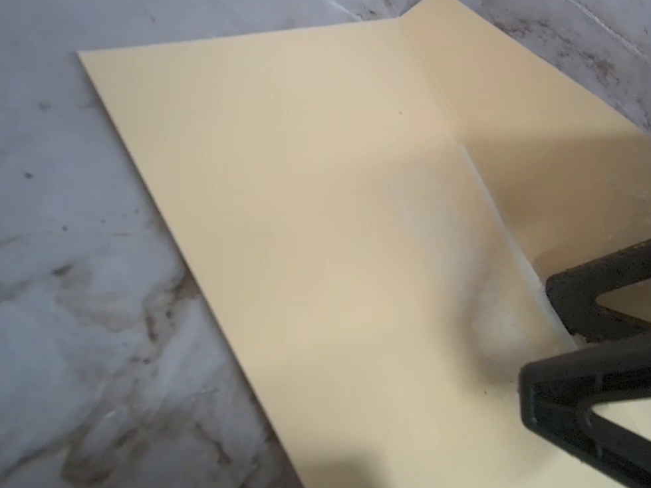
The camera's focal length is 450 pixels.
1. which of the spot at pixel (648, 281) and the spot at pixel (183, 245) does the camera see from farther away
spot at pixel (648, 281)
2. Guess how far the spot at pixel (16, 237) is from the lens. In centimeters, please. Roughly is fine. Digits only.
10
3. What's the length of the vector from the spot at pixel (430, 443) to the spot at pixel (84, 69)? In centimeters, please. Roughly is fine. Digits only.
12
